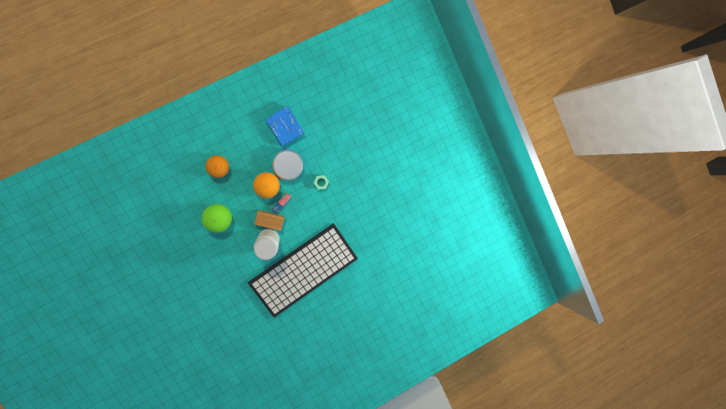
> What's the depth of the can @ <288, 165> in this frame in cm? Reply in plain English.
I'd say 112.2 cm.
> From the camera's point of view, is the box @ <284, 126> or point <500, 6> farther away? Reply in plain English.
The more distant is point <500, 6>.
> How far back from the lens is point <156, 226> in cm? Reply in plain English.
I'd say 110.9 cm.
> Estimate the real-world distance between the jar @ <266, 244> and the box @ <284, 126>. (Unit: cm) Reply in plain English.
33.5 cm
> Camera distance of point <215, 157> in cm? Reply in plain English.
It's about 107.8 cm away.
> Check whether the distance from the camera to the block @ <269, 220> is below 70 cm. True or false?
false
> What is the distance between the can @ <288, 165> and point <156, 226>, measured point to point in cm? Reply in plain English.
My estimate is 39.8 cm.
> How far would I have to move to get from the block @ <269, 220> to point <293, 83> in a straight line in cm? Reply in plain English.
About 39.4 cm, straight-line.
